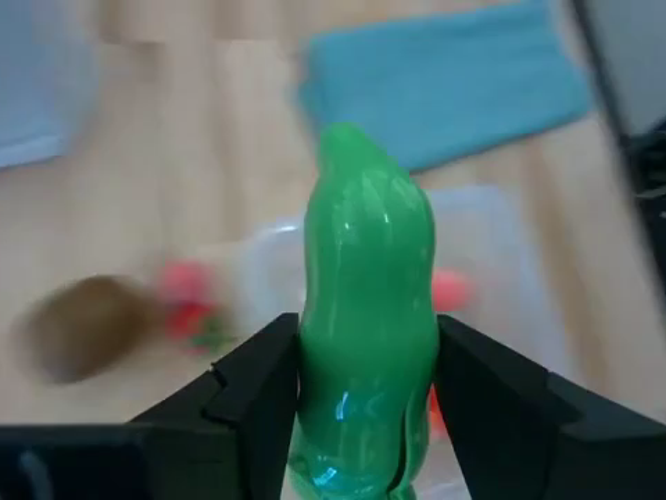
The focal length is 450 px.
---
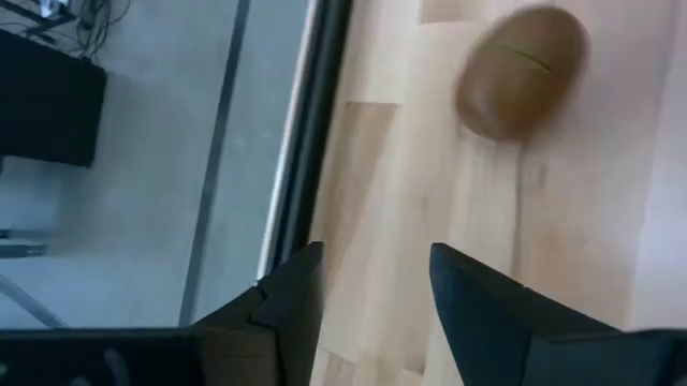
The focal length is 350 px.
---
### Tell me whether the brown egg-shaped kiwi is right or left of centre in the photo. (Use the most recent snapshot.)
Right

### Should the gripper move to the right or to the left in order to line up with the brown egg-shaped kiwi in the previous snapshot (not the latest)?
Left

